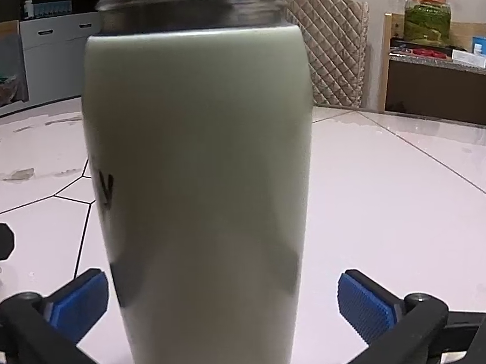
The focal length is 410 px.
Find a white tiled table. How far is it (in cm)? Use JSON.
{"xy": [409, 195], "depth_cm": 33.2}
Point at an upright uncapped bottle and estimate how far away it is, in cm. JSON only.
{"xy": [199, 162], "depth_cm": 8.8}
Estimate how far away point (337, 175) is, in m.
0.374
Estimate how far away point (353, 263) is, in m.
0.249
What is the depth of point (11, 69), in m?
2.150
